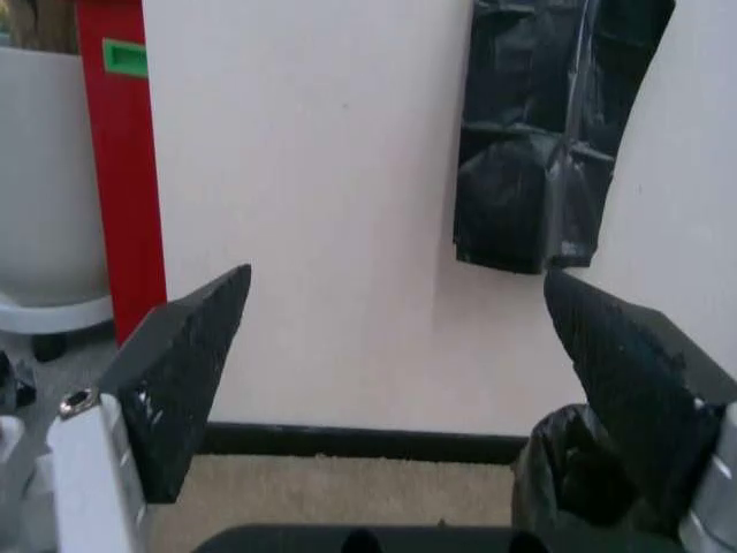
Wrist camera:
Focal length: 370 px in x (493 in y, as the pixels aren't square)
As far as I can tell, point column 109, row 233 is 71.6 centimeters from the camera.
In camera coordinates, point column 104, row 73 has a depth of 64.5 centimeters.
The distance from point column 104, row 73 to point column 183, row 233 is 27.5 centimeters.
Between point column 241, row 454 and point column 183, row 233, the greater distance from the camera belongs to point column 241, row 454.
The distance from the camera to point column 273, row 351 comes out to 66.9 centimeters.
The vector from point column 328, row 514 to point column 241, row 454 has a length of 19.6 centimeters.
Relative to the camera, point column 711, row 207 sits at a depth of 63.8 centimeters.
